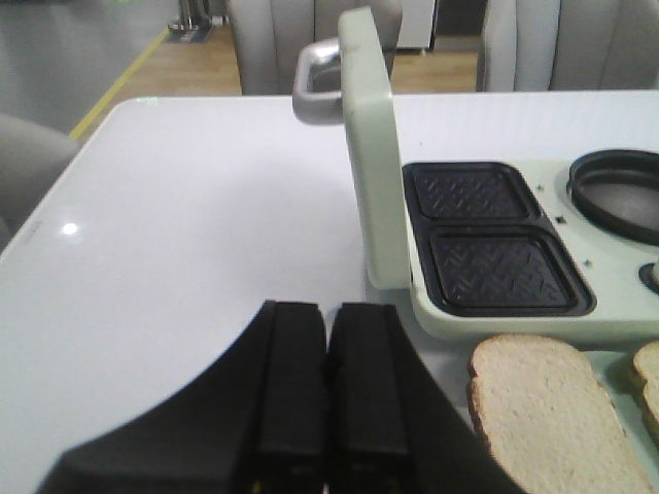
The range from the camera to the spot at pixel <552, 84> is 139.9 centimetres.
In this image, the depth of the spot at pixel <377, 442> is roughly 7.3 centimetres.
Ranking the spot at pixel <331, 48> and the spot at pixel <245, 177> by depth, the farther comes out as the spot at pixel <245, 177>.
Given the spot at pixel <62, 205> and the spot at pixel <614, 430>, the farther one from the lens is the spot at pixel <62, 205>.
A straight line from the spot at pixel <552, 84> to the spot at pixel <119, 465> would be 153.7 centimetres long.
Going straight from the spot at pixel <62, 205> to the spot at pixel <331, 48> covers 41.3 centimetres.
Seen from the camera, the spot at pixel <119, 465> lies at a depth of 6.2 centimetres.
The spot at pixel <614, 430> and the spot at pixel <245, 177> are 50.7 centimetres apart.
